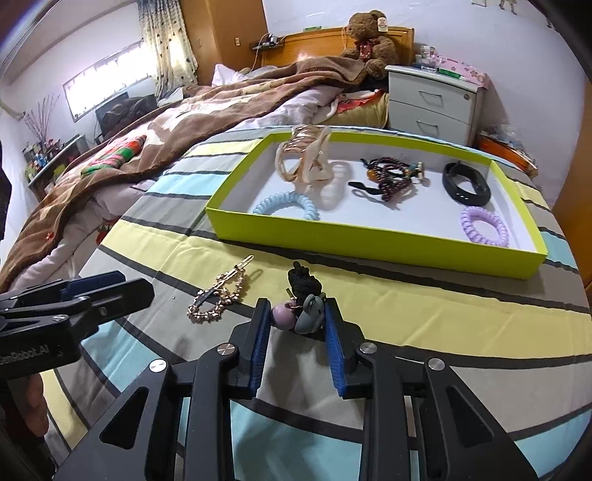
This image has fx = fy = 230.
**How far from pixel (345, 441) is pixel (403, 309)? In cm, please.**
8.4 centimetres

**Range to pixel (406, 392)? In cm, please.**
6.2 centimetres

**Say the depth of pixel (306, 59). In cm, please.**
87.1 centimetres

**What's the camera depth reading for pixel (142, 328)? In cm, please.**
13.6 centimetres

